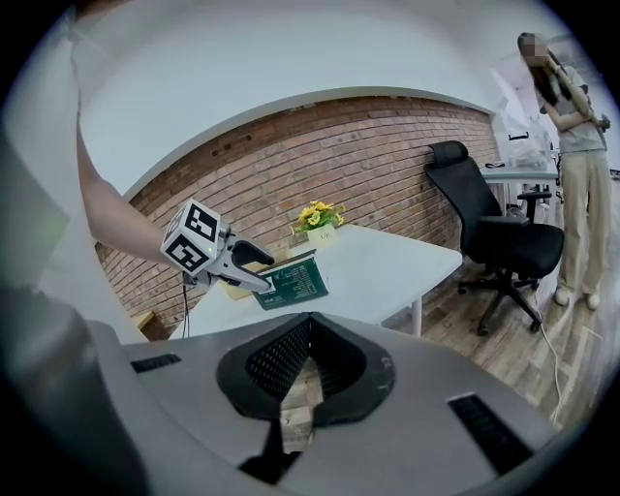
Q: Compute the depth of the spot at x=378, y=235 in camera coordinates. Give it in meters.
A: approx. 0.477 meters
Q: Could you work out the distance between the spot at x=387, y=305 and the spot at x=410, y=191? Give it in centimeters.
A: approx. 89.9 centimeters
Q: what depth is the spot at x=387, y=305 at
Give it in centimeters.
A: approx. 21.0 centimeters
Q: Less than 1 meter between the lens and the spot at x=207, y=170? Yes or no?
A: yes
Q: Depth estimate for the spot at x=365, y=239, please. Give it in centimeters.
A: approx. 48.7 centimeters
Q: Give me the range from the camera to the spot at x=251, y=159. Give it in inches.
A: approx. 25.4 inches
